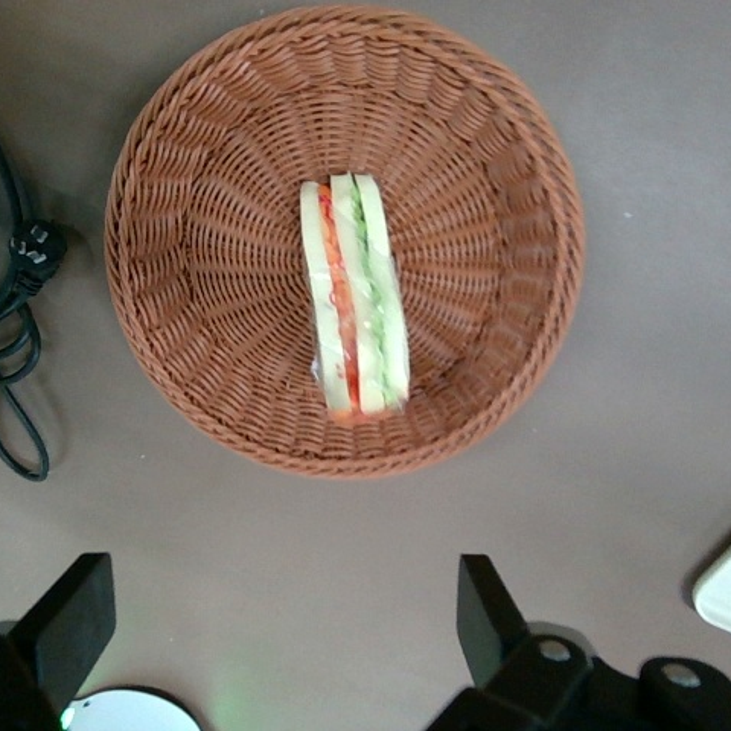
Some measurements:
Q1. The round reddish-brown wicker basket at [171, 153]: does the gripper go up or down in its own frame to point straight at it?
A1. Move up.

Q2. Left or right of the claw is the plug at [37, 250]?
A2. Looks like left.

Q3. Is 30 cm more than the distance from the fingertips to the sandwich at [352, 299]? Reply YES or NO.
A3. YES

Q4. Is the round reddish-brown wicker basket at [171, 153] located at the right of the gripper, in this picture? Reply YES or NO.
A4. NO

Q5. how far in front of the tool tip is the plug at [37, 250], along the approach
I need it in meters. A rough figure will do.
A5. 0.25 m more.

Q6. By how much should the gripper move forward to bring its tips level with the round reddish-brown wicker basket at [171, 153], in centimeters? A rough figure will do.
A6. The round reddish-brown wicker basket at [171, 153]: 23 cm.

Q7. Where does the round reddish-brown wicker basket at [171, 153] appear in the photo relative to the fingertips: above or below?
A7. The round reddish-brown wicker basket at [171, 153] appears above the fingertips in the photo.

